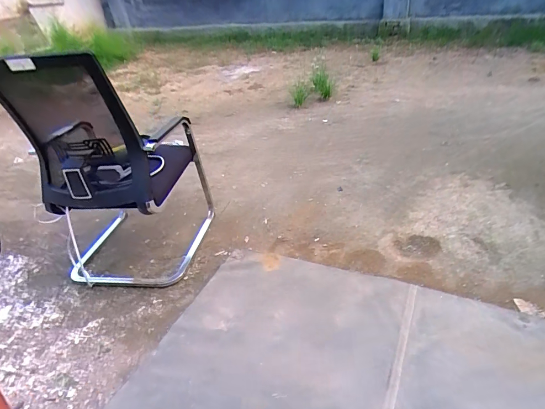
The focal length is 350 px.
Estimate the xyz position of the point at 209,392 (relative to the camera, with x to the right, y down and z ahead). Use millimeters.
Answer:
(-193, 581, 1090)

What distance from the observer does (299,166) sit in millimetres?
2292

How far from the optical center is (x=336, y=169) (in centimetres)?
211.0

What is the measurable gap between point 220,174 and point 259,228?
73.4 centimetres

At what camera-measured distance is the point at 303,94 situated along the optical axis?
283.1cm

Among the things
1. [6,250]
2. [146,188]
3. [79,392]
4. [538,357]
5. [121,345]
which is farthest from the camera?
[6,250]

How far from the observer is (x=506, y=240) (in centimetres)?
149.0

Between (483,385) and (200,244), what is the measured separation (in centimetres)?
127.0

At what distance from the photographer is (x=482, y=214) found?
1622 millimetres

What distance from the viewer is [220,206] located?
212.6 cm

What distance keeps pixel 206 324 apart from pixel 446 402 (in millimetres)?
851

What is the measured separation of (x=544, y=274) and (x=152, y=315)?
1553 mm

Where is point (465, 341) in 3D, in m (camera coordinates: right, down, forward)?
(0.642, 0.457, 1.145)

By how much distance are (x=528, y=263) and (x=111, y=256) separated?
1.831m

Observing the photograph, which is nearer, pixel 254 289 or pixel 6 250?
pixel 254 289

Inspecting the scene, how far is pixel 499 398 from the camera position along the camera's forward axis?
38.41 inches

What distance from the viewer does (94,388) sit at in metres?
1.202

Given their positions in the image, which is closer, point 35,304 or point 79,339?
point 79,339

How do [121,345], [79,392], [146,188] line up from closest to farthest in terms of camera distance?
[79,392]
[121,345]
[146,188]

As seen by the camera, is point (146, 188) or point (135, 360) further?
point (146, 188)

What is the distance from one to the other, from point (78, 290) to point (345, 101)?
2188mm

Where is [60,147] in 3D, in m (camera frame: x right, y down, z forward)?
(-0.814, -0.218, 1.379)

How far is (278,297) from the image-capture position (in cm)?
142.2
